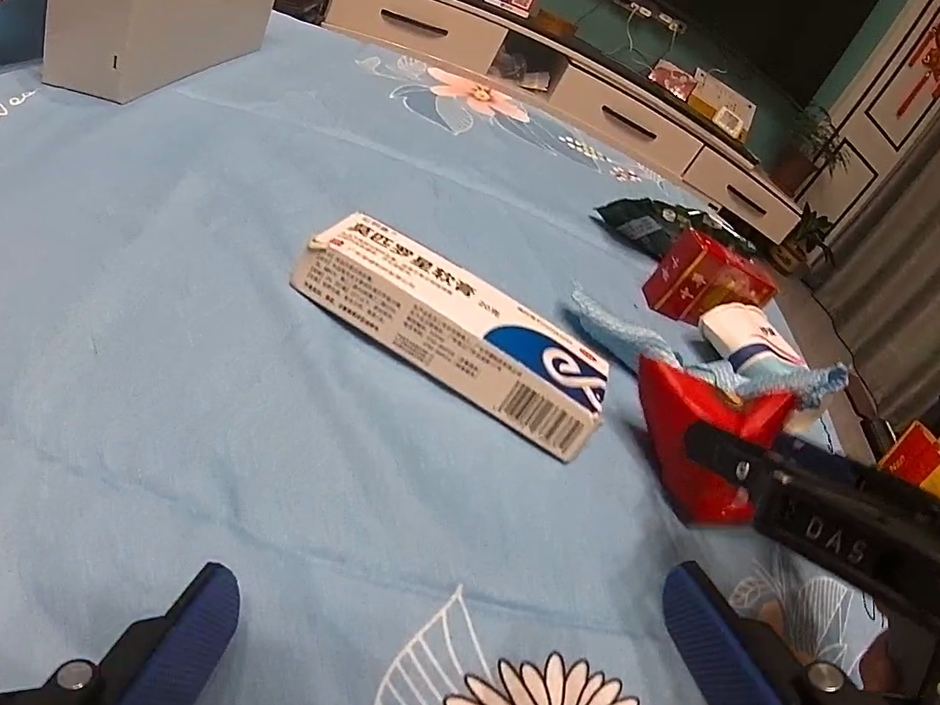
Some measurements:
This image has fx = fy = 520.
(1) Horizontal direction for moving the blue flowered cloth at pixel column 67, row 386 to the white box at pixel column 377, row 280? (left/right)
Solution: right
(2) Is the white box at pixel column 377, row 280 located up or down from the blue flowered cloth at pixel column 67, row 386, as seen in the picture?
Solution: up
